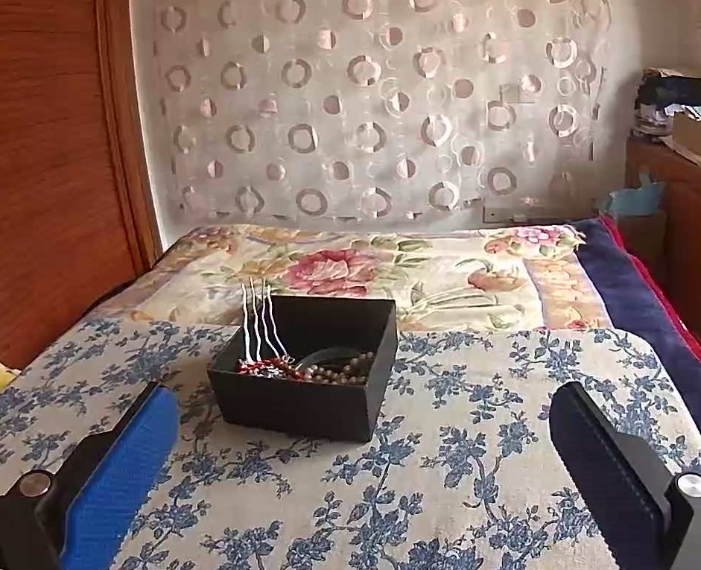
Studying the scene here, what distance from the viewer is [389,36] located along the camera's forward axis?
1874 millimetres

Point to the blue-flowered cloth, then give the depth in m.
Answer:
[404,541], 0.251 m

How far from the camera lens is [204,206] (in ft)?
7.717

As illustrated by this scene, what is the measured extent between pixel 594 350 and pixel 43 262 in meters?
1.216

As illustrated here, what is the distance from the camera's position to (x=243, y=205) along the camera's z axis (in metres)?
2.327

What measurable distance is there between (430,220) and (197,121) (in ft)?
4.255

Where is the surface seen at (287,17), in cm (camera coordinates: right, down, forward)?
(-30.5, -125.4, 189.0)

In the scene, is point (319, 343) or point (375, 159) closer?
point (319, 343)

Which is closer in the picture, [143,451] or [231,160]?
[143,451]

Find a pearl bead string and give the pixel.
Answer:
(345, 371)

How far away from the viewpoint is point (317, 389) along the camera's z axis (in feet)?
1.045

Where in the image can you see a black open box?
(304,403)

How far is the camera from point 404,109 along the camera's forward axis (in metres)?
2.017

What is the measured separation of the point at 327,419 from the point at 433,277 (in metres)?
0.949

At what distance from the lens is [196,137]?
2202mm

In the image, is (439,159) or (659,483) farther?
(439,159)

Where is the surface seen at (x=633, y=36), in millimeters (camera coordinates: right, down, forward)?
(1364, -1181, 1663)

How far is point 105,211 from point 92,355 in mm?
972

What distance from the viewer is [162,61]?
2.042 meters

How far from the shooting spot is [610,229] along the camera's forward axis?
132.4 cm
